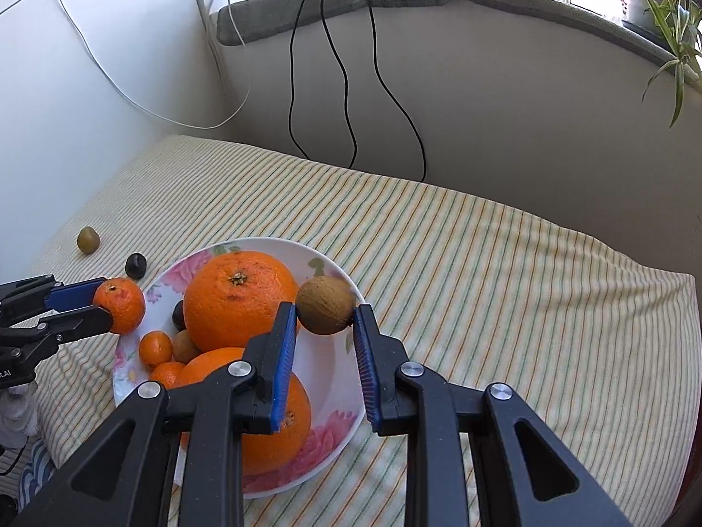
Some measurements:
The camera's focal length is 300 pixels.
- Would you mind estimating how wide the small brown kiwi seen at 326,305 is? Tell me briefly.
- 2.4 cm or so.
